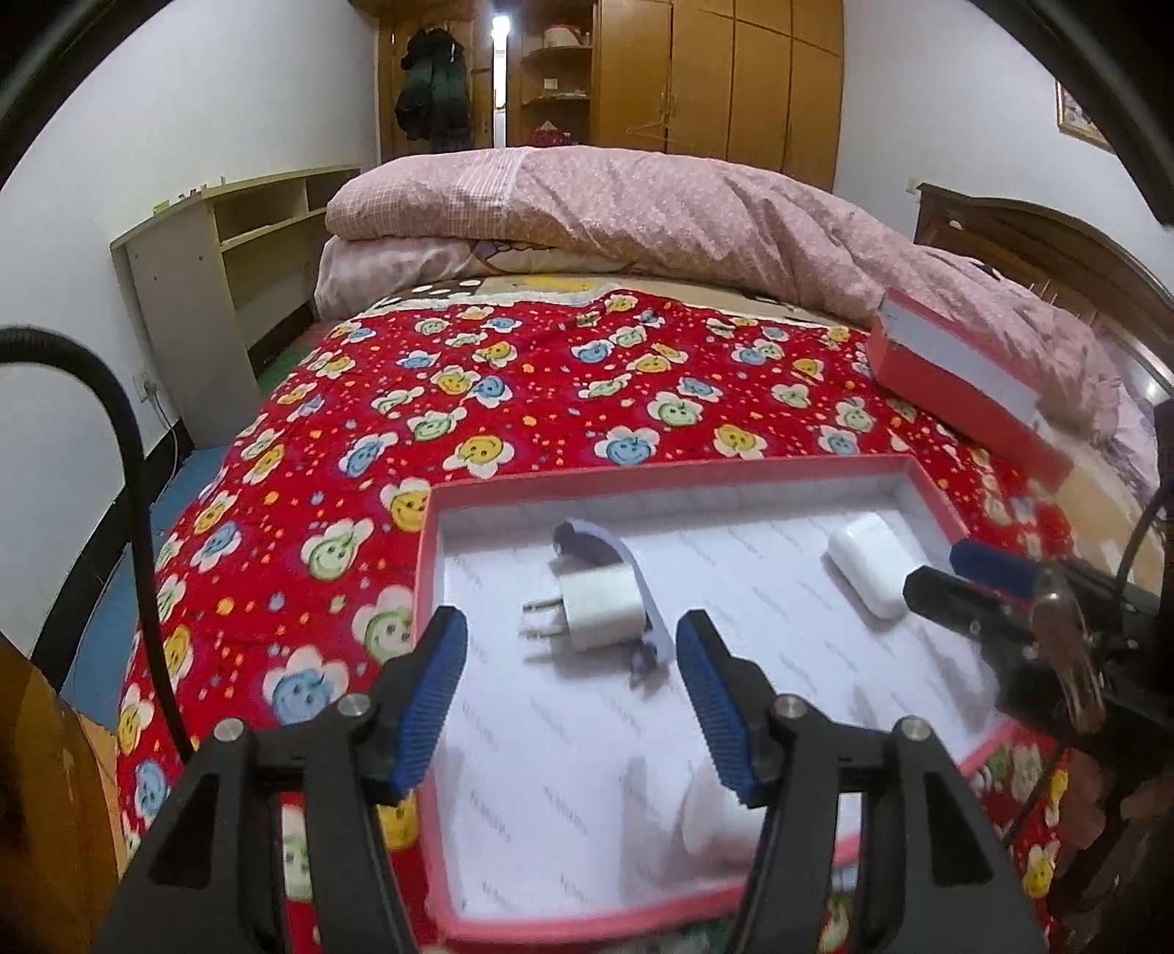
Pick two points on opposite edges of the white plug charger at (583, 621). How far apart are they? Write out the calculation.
Actual span ≈ 3.0 cm
Opposite edges: (574, 572), (589, 649)
Span in the image = √((589 − 574)² + (649 − 572)²) = 78 px
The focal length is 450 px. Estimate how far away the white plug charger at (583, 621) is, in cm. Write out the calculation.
Distance = focal length × actual span / span in the image = 450 × 3.0 / 78 = 17.3 cm
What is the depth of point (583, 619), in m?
0.16
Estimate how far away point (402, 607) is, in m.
0.18
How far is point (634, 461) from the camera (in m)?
0.25
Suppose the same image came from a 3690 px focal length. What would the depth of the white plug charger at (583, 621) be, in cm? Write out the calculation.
Distance = focal length × actual span / span in the image = 3690 × 3.0 / 78 = 141.9 cm
